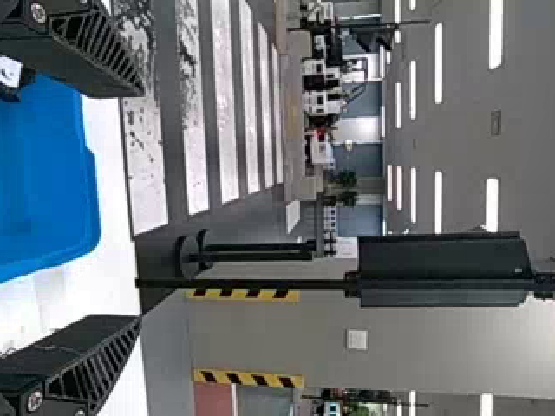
Query: What's the camera depth reading for the spot at pixel column 172, row 325 (feet)? Return JSON.
Result: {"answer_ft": 7.9}
Query: How far away from the viewer does the spot at pixel column 259, row 189 sit (feet)? Return JSON.
Result: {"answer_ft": 16.1}
Query: i need the depth for the spot at pixel column 167, row 123
Answer in feet. Return JSON.
Result: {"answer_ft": 7.9}
Query: Along the viewing direction, how far away is the spot at pixel column 248, row 80 (feet)? Return JSON.
Result: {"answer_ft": 14.7}
Query: What distance is the spot at pixel column 290, row 148 from the camera at (feet)? Return JSON.
Result: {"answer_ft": 23.9}
Query: For the spot at pixel column 472, row 156 and the spot at pixel column 176, row 305, which is farther from the camera? Return JSON.
Result: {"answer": "spot at pixel column 472, row 156"}
